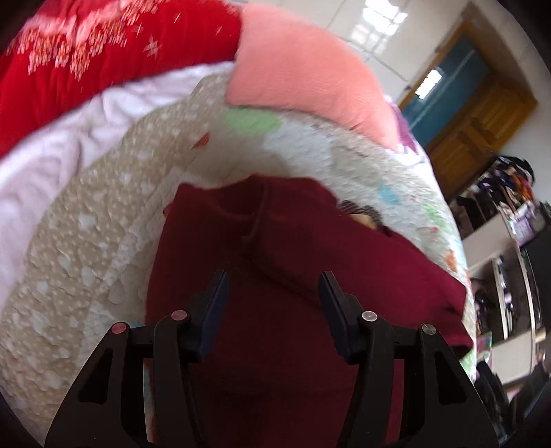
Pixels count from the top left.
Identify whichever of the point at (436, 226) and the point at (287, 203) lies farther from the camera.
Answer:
the point at (436, 226)
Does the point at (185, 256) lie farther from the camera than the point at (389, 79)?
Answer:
nope
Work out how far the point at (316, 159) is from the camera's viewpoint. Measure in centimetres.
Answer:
28.8 centimetres
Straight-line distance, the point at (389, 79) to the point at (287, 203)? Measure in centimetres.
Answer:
195.6 centimetres
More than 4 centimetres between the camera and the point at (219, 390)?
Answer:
yep
